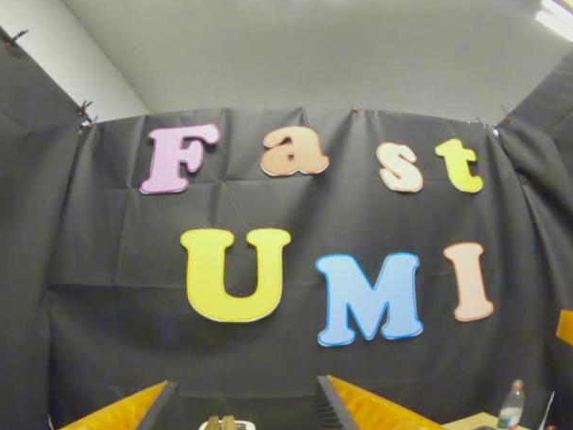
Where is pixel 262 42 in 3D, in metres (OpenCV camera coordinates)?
(-0.139, -1.700, 2.240)

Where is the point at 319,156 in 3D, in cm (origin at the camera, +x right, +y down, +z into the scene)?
(12.8, -24.8, 112.2)

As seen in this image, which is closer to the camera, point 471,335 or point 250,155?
point 471,335

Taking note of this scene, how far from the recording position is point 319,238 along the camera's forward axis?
0.970m

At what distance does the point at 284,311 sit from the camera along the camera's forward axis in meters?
0.864

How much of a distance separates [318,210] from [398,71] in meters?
2.202

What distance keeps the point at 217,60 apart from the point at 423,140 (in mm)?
2129

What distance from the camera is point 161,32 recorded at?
2050mm

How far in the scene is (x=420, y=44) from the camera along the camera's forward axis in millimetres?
1980

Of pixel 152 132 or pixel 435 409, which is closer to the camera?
pixel 435 409

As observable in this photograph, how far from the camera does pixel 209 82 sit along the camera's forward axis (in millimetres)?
2707

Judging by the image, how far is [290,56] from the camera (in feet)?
7.822

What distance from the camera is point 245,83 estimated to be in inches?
107.66

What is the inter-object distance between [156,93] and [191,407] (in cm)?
319.2

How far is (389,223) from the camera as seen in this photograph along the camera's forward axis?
0.995m

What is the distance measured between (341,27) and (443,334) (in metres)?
2.439

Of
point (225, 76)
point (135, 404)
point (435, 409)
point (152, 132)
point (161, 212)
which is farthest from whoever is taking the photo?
point (225, 76)

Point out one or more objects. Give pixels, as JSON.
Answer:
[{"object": "small bottle", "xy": [508, 406]}]
